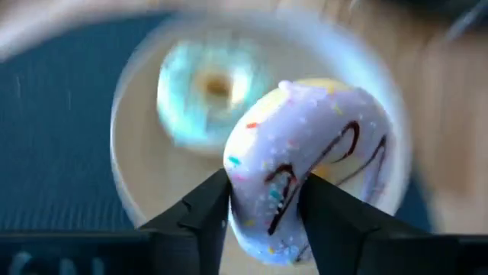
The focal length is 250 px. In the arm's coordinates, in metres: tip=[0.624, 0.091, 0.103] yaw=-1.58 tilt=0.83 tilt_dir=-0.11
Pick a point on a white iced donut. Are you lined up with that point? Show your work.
White iced donut: pixel (305, 153)
Going straight down, the gripper lands at: (268, 182)
Gap right in the picture ≈ 0.007 m
Gap up in the picture ≈ 0.002 m
Picture right, in the arm's axes = (cos(yaw), sin(yaw)) = (cos(-1.58), sin(-1.58)) = (-0.009, -1.000)
Picture up, in the arm's axes = (-sin(yaw), cos(yaw)) = (1.000, -0.009)
Move = gap right × picture right + gap up × picture up = 0.007 × (-0.009, -1.000) + 0.002 × (1.000, -0.009) = (0.002, -0.007) m
Target = tip + move = (0.624, 0.091) + (0.002, -0.007) = (0.626, 0.084) m
Length of the move = √(0.002² + (-0.007)²) = 0.007 m
Lined up (within 0.02 m)? 0.007 < 0.02, so yes
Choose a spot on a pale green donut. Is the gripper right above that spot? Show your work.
Pale green donut: pixel (200, 95)
Going straight down, the gripper lands at: (268, 182)
Gap right in the picture ≈ -0.038 m
Gap up in the picture ≈ 0.065 m
Picture right, in the arm's axes = (cos(yaw), sin(yaw)) = (cos(-1.58), sin(-1.58)) = (-0.009, -1.000)
Picture up, in the arm's axes = (-sin(yaw), cos(yaw)) = (1.000, -0.009)
Move = gap right × picture right + gap up × picture up = -0.038 × (-0.009, -1.000) + 0.065 × (1.000, -0.009) = (0.065, 0.037) m
Target = tip + move = (0.624, 0.091) + (0.065, 0.037) = (0.689, 0.128) m
Length of the move = √(0.065² + 0.037²) = 0.075 m
Lined up (within 0.02 m)? 0.075 ≥ 0.02, so no
